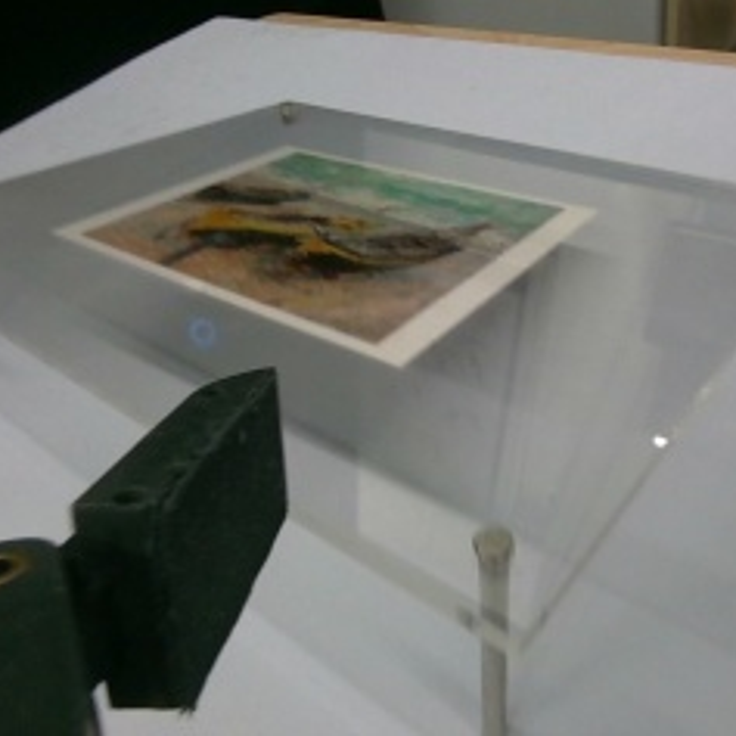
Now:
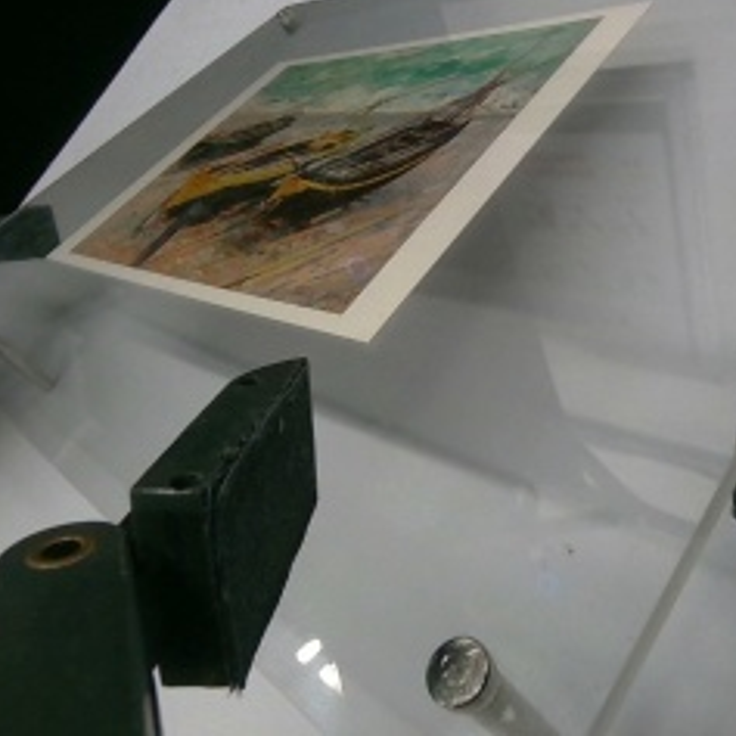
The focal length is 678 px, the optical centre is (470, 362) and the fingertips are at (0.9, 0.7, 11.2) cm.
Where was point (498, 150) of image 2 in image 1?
[491, 272]
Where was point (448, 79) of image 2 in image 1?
[447, 210]
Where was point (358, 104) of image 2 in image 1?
[369, 203]
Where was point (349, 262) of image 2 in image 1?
[376, 312]
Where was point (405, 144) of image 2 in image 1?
[415, 245]
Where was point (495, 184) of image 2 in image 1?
[488, 293]
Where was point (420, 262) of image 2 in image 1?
[436, 327]
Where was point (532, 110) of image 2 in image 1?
[514, 253]
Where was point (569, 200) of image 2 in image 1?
[528, 323]
